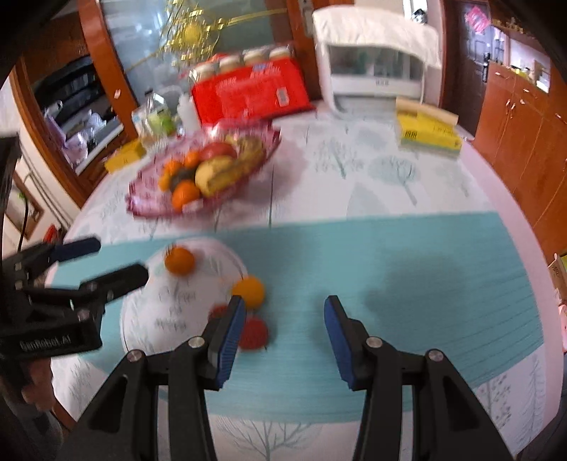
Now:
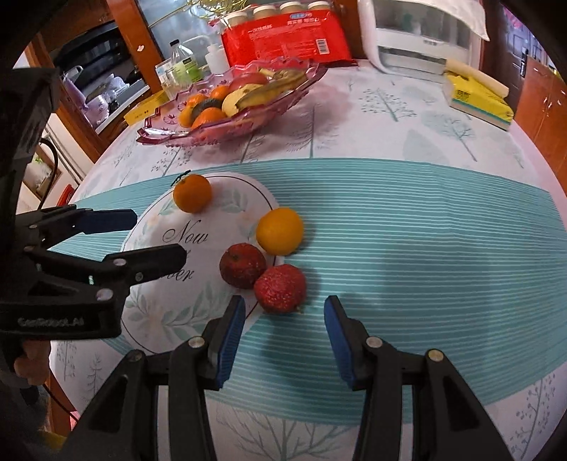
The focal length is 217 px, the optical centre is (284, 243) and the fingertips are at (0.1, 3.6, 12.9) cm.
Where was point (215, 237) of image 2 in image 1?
[201, 296]
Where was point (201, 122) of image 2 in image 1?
[180, 198]
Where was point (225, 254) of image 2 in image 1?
[210, 310]
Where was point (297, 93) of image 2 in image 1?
[258, 168]
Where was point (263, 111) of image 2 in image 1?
[230, 188]
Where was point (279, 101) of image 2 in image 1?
[242, 179]
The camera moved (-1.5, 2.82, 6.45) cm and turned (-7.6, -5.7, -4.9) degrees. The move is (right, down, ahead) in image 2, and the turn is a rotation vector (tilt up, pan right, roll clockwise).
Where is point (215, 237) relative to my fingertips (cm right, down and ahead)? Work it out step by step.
Same point in image 1: (201, 296)
Lens distortion: too large to triangulate
Depth ~ 18.8 cm
Right of the camera ~ -6.2 cm
Down from the camera ~ -0.6 cm
From the fingertips = (right, down, depth) - fingertips = (-6.2, -0.6, 18.8) - (0.1, 3.6, 12.9) = (-6.3, -4.2, 5.9) cm
Is that point where the fingertips would close? no
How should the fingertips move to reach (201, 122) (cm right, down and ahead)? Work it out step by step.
Same point in image 1: (180, 198)
Lens distortion: too large to triangulate
Depth ~ 20.8 cm
Right of the camera ~ -9.5 cm
Down from the camera ~ -13.9 cm
From the fingertips = (right, down, depth) - fingertips = (-9.5, -13.9, 20.8) - (0.1, 3.6, 12.9) = (-9.6, -17.5, 7.9) cm
Is that point where the fingertips would close? no
